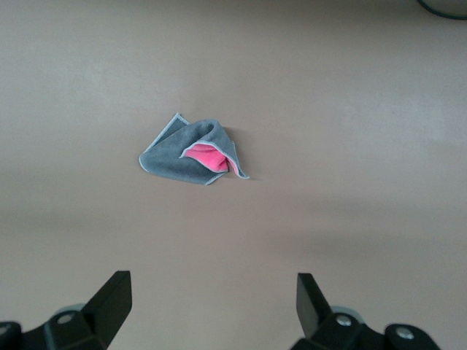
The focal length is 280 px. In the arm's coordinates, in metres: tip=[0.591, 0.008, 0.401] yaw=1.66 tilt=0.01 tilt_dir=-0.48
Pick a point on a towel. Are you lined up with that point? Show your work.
Towel: pixel (195, 152)
Spot straight below the gripper: (229, 181)
Offset right in the picture ~ -0.061 m
Offset up in the picture ~ 0.058 m
Picture right, in the arm's axes = (cos(yaw), sin(yaw)) = (cos(1.66), sin(1.66)) = (-0.089, 0.996)
Picture up, in the arm's axes = (-sin(yaw), cos(yaw)) = (-0.996, -0.089)
Move = offset right * picture right + offset up * picture up = -0.061 * (-0.089, 0.996) + 0.058 * (-0.996, -0.089) = (-0.052, -0.066) m
Goal = tip + move = (0.591, 0.008) + (-0.052, -0.066) = (0.539, -0.058) m
Distance to move = sqrt((-0.052)**2 + (-0.066)**2) = 0.084 m
Lined up (within 0.02 m)? 0.084 >= 0.02, so no
